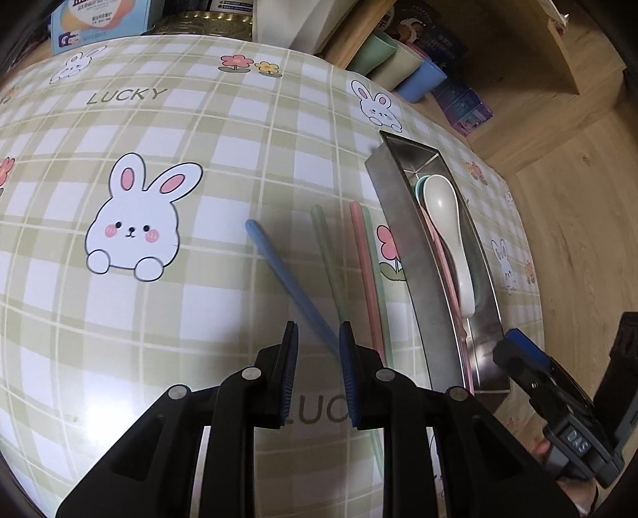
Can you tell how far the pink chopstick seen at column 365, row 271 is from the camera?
18.4 centimetres.
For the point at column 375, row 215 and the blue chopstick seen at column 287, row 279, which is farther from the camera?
The point at column 375, row 215.
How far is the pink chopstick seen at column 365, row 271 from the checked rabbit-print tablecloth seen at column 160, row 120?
21.5 centimetres.
